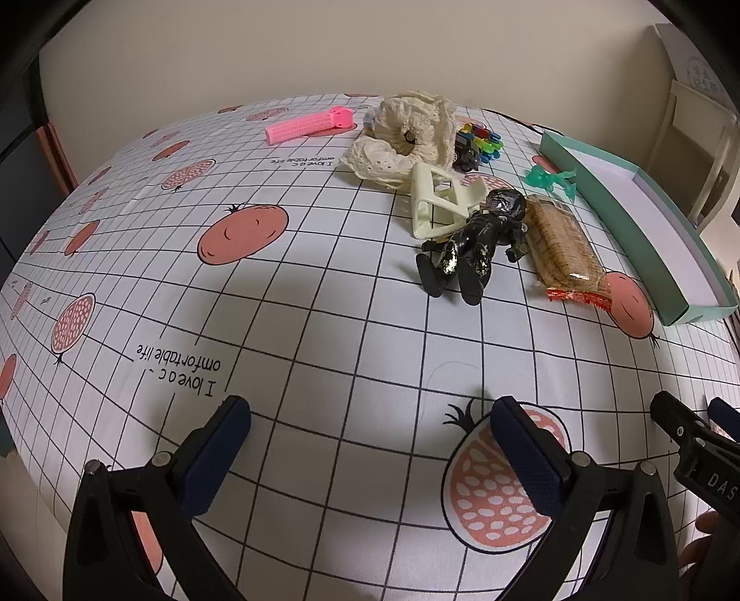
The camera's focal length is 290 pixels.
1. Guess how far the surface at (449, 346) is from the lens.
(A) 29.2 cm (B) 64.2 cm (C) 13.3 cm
C
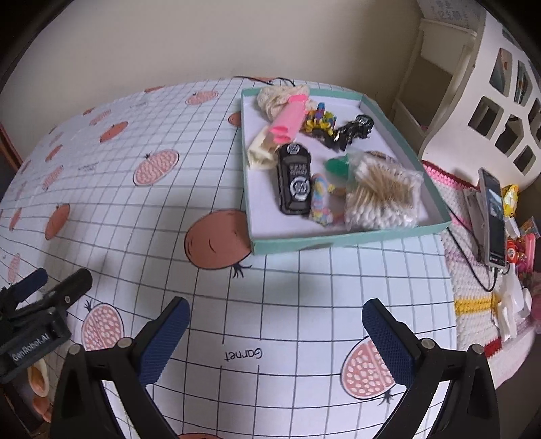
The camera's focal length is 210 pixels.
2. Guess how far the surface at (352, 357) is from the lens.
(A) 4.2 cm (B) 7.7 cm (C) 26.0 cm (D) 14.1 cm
D
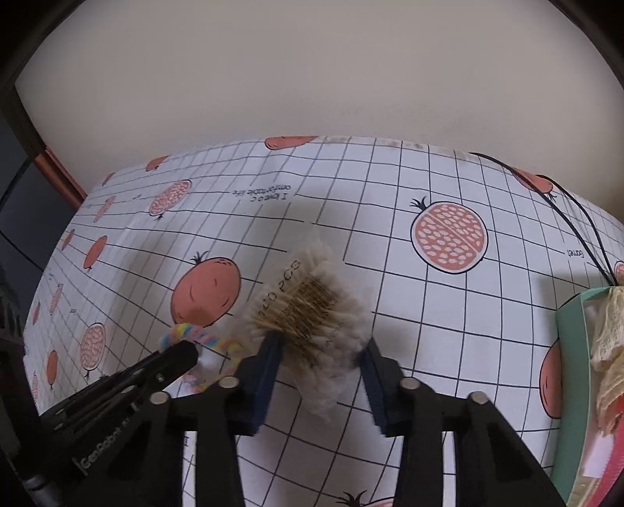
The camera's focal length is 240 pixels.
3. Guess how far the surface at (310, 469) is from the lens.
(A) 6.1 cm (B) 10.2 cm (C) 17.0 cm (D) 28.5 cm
B
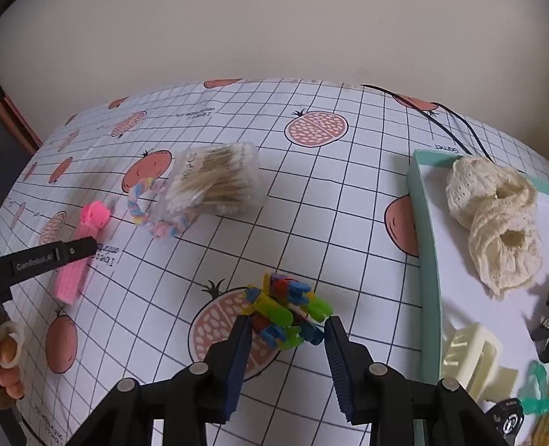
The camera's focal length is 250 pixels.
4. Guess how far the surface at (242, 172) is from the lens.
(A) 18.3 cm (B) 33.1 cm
A
